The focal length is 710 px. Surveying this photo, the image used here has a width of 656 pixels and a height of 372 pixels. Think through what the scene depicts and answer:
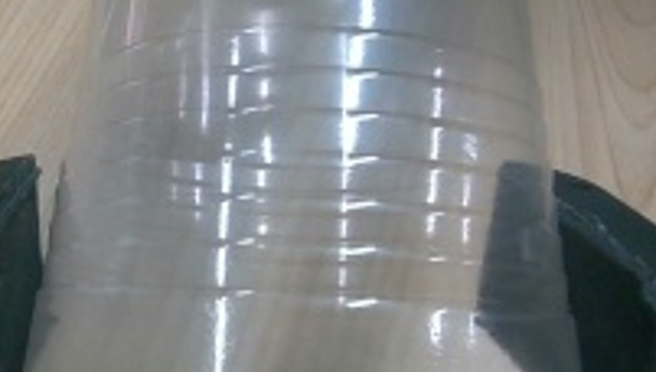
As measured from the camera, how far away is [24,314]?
0.088 metres

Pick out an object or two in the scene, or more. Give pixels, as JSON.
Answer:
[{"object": "clear cup", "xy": [308, 200]}]

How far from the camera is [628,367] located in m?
0.075

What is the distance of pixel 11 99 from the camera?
20.6 centimetres

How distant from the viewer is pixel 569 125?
220 millimetres

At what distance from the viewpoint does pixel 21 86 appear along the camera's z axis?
0.688 ft

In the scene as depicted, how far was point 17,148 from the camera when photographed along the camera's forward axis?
0.642 feet

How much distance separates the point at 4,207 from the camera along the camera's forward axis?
8.3cm

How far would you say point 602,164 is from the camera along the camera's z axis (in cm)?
21.2
